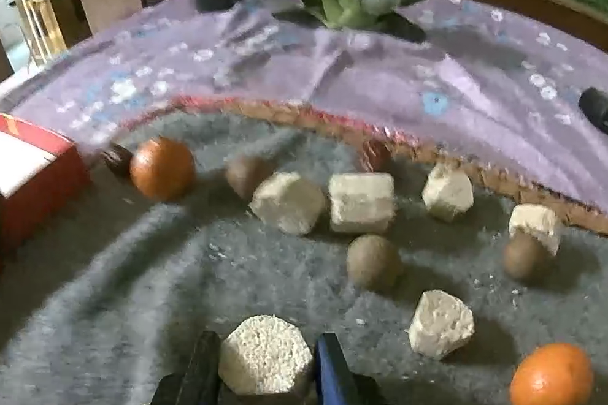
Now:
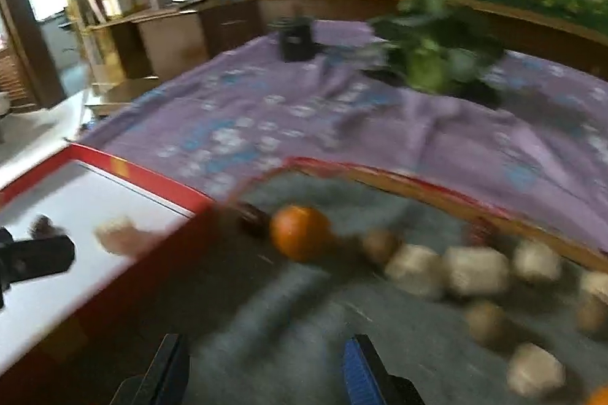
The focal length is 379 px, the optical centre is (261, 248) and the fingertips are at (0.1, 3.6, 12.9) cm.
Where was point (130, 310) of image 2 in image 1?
out of view
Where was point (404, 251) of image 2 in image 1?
[271, 180]
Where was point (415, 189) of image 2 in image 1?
[302, 117]
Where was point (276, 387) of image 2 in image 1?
[115, 338]
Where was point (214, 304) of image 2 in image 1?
[69, 253]
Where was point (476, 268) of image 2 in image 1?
[358, 195]
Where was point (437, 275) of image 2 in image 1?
[314, 207]
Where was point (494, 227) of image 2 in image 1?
[392, 152]
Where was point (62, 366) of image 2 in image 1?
out of view
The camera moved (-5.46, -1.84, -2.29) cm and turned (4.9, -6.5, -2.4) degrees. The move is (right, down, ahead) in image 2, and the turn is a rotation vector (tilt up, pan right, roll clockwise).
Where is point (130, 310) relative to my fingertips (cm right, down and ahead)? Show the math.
Match in image 1: out of view, so can't triangulate
Estimated depth ~ 21.9 cm
Right of the camera ~ -8.0 cm
Down from the camera ~ 3.7 cm
From the fingertips = (right, down, depth) - fingertips = (-8.0, 3.7, 21.9) - (0.1, 3.6, 12.9) = (-8.1, 0.1, 9.0) cm
Between the fingers? no
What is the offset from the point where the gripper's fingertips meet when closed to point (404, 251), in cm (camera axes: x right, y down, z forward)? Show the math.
Match in image 1: (271, 180)
Lens distortion: too large to triangulate
Estimated depth ~ 19.9 cm
Right of the camera ~ 7.9 cm
Down from the camera ~ 0.1 cm
From the fingertips = (right, down, depth) - fingertips = (7.9, 0.1, 19.9) - (0.1, 3.6, 12.9) = (7.8, -3.5, 7.0) cm
Between the fingers? no
